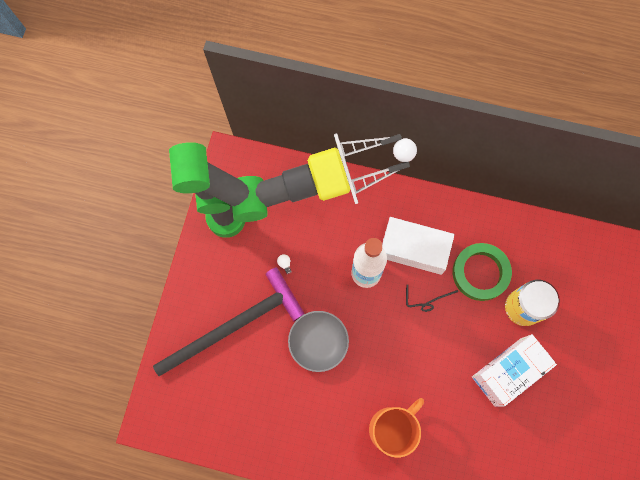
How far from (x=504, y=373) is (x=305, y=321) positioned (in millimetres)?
385

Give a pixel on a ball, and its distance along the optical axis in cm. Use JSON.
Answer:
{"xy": [405, 150], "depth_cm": 112.8}

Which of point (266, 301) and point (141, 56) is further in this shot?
point (141, 56)

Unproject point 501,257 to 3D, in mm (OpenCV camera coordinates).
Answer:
(360, 35, 1337)

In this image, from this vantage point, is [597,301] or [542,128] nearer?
[542,128]

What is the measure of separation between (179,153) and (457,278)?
0.60 meters

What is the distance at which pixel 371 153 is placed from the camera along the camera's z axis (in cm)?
156.0

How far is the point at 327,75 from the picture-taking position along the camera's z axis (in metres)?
1.26

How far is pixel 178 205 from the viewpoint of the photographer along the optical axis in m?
2.09

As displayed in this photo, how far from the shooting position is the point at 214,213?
1.23 m

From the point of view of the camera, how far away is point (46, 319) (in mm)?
2013

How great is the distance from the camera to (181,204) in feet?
6.87

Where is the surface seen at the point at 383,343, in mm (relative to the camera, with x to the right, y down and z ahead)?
(125, 203, 1323)

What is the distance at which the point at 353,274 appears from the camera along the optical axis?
1.31 metres

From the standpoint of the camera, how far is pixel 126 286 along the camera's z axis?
6.675ft

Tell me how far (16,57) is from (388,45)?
4.026ft

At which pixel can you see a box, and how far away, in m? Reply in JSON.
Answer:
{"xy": [514, 371], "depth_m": 1.228}

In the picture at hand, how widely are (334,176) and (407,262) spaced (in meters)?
0.29

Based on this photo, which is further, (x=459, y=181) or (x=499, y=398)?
(x=459, y=181)
